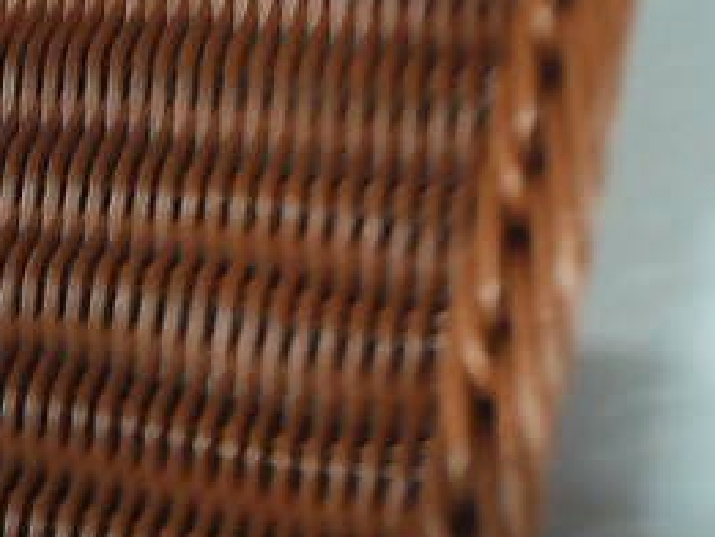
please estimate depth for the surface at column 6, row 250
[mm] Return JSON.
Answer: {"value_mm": 238}
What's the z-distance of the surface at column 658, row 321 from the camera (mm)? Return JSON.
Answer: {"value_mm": 202}
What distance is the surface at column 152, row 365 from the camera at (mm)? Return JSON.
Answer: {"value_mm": 220}
